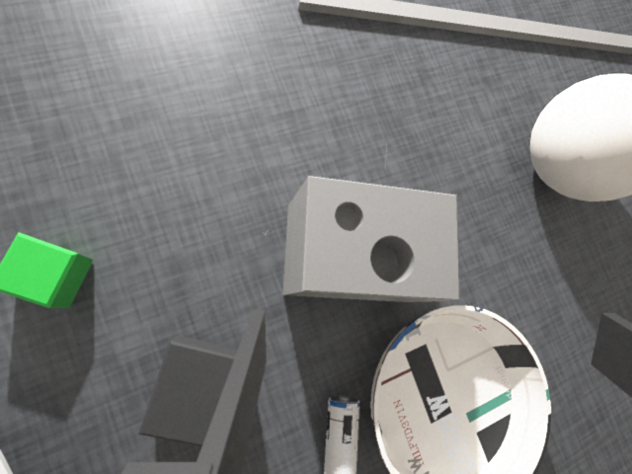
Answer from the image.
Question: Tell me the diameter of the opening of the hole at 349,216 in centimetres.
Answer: 1.2 centimetres.

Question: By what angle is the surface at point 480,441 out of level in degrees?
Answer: 0°.

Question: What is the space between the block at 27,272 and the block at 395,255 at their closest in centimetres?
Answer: 8.5 centimetres.

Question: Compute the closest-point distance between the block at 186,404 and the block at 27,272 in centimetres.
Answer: 4.6 centimetres.

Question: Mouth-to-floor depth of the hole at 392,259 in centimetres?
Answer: 1.5 centimetres.

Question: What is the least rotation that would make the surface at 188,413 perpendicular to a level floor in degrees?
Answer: 90°.

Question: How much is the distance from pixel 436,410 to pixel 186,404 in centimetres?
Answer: 12.1 centimetres.

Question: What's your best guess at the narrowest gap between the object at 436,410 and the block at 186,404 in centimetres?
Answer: 5.5 centimetres.

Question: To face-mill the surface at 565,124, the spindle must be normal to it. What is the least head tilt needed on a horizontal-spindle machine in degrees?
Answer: 14°.

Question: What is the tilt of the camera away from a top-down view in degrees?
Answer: 17°.

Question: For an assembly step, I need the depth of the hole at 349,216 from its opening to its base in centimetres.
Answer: 0.6 centimetres.

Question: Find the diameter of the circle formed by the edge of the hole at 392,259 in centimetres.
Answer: 1.9 centimetres.

